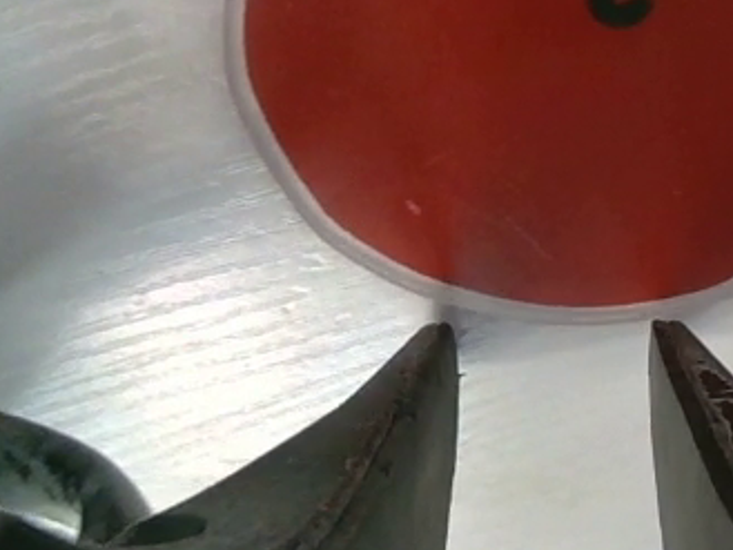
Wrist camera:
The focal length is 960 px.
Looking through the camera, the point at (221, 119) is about 131 mm away.
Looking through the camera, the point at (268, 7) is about 121 mm away.
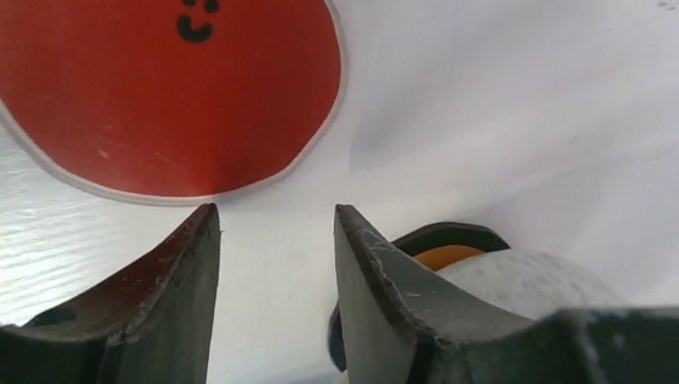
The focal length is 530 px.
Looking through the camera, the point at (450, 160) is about 173 mm away.
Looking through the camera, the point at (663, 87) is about 187 mm away.
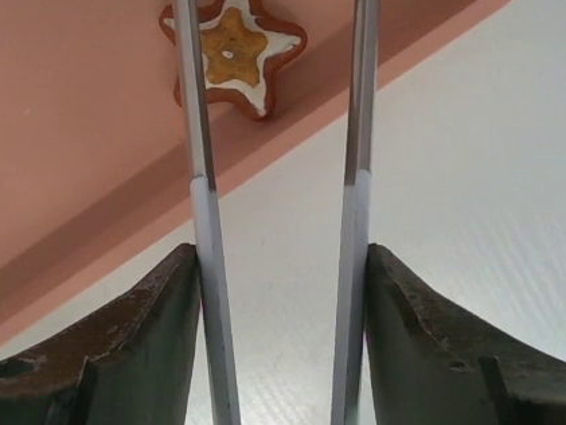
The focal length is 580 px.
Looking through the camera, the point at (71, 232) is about 232 mm away.
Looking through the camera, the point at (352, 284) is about 145 mm away.
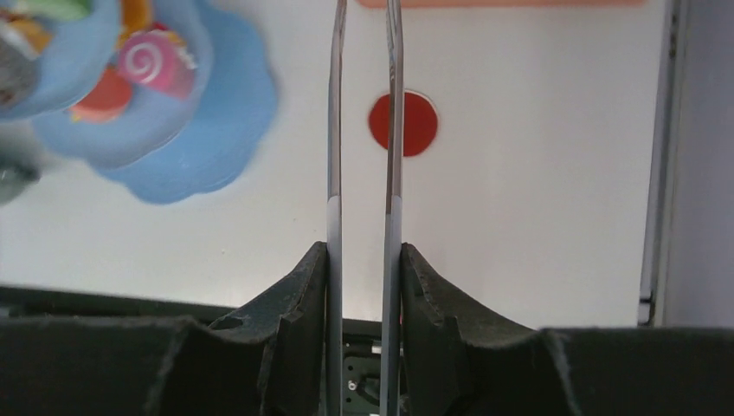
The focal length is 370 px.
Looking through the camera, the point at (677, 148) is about 445 mm away.
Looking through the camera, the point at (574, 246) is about 444 mm away.
